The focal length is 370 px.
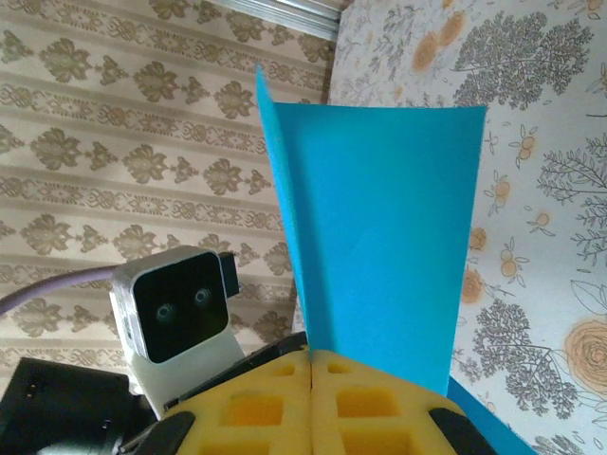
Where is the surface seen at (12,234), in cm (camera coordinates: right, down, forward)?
(-47.4, 1.2, 59.2)

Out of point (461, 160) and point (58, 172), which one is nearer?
point (461, 160)

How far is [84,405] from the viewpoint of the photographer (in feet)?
0.633

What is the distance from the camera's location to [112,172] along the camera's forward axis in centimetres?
62.9

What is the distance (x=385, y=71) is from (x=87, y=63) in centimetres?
48.1

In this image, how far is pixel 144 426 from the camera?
0.714ft

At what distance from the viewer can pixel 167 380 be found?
0.165 meters

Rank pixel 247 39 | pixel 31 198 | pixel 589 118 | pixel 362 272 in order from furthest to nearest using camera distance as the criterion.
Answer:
pixel 247 39 > pixel 31 198 > pixel 589 118 > pixel 362 272

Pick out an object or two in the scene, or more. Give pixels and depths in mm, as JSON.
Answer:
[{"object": "folded blue paper", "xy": [379, 238], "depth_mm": 135}]

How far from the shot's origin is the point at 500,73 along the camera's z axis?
298mm

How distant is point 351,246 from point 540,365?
0.631ft

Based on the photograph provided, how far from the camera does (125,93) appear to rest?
62.2 centimetres

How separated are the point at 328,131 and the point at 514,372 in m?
0.231

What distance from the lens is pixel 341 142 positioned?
127 mm

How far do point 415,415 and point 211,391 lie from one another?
0.037 meters

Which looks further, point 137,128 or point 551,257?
point 137,128

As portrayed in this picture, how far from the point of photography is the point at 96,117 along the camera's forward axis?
612mm

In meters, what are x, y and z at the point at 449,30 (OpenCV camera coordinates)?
(0.142, -0.196, 0.365)
